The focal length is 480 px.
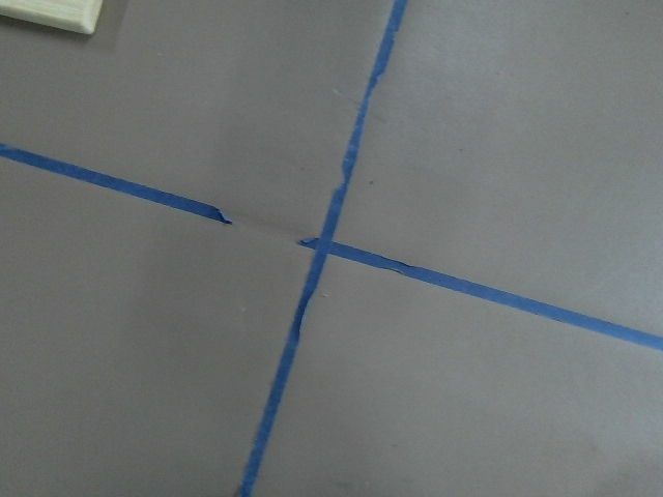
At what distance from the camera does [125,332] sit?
369 mm

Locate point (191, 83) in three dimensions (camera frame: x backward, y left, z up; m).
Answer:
(-0.376, 0.111, 0.128)

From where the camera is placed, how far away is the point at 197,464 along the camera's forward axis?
1.198 feet

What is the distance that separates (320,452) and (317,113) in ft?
0.861

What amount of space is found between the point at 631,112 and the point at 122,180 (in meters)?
0.401

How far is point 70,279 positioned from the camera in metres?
0.370

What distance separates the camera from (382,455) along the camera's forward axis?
36.6 centimetres

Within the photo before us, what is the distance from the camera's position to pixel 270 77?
37.6 cm

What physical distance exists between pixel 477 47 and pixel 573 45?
76 millimetres

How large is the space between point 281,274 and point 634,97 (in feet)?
1.017

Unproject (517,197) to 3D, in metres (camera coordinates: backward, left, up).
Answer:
(-0.373, -0.144, 0.039)

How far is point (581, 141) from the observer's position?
1.227 ft

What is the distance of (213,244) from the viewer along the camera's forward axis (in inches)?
14.61

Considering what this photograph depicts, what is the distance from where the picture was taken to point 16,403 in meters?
0.367

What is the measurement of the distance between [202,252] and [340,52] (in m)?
0.190

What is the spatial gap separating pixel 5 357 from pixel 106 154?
175 mm

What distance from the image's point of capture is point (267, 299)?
0.370 metres

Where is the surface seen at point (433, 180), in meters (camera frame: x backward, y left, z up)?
(-0.373, -0.079, 0.052)
